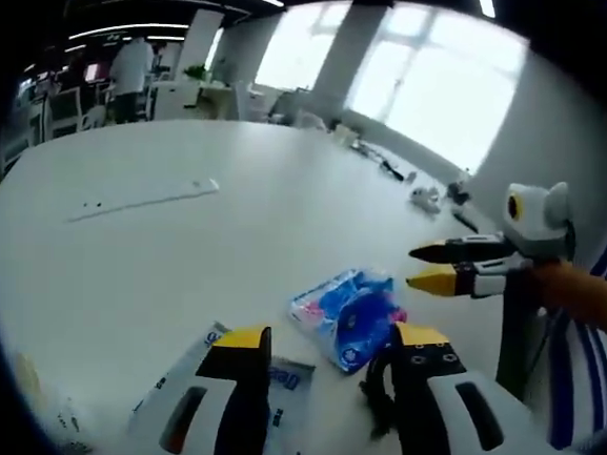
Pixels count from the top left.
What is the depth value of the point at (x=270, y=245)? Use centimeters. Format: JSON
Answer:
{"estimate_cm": 32.3}
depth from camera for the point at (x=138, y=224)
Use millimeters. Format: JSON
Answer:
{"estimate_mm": 263}
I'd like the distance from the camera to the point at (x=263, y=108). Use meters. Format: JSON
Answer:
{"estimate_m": 2.880}
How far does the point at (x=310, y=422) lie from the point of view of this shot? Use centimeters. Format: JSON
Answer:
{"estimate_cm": 14.0}
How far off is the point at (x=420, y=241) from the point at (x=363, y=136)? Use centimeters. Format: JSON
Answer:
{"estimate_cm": 219.4}
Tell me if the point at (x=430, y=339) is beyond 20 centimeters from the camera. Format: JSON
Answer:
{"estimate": false}
